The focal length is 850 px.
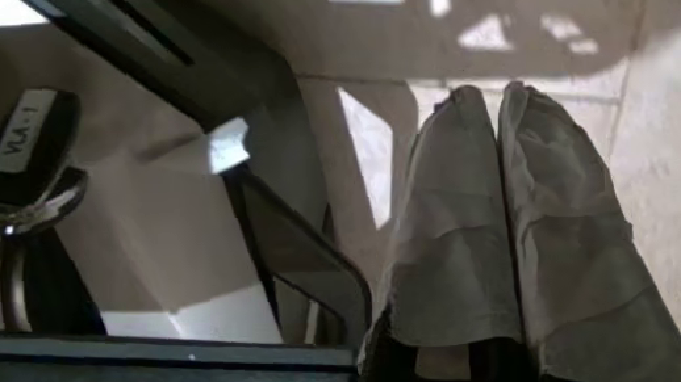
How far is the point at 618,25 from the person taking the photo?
1.964 feet

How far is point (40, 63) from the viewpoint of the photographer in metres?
0.392

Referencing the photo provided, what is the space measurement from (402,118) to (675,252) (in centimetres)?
27.0

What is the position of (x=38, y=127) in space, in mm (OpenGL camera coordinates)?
(-131, 28, -385)

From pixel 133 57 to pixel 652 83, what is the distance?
0.403 m

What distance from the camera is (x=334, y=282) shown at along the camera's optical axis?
0.477 m

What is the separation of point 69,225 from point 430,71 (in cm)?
29.8

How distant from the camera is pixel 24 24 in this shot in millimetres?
379

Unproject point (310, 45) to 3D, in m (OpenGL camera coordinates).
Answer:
(-0.021, 0.109, -0.634)

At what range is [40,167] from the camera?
0.374 m

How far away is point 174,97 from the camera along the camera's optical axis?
405 mm

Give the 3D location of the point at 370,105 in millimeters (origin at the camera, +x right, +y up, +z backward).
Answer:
(25, 67, -660)

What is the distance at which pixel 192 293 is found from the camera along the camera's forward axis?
1.553ft

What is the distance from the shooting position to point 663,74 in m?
0.617

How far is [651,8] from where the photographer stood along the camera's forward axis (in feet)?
1.930
